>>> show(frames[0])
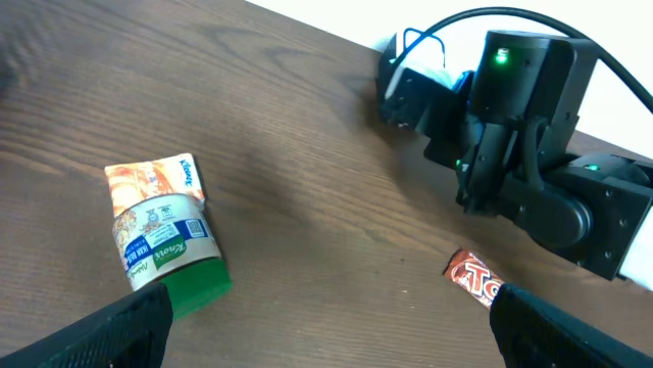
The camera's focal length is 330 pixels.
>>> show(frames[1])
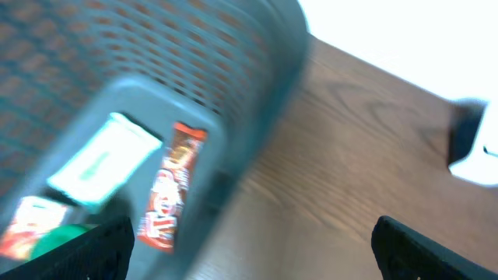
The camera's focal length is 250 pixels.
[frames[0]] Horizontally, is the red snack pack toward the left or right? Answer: Right
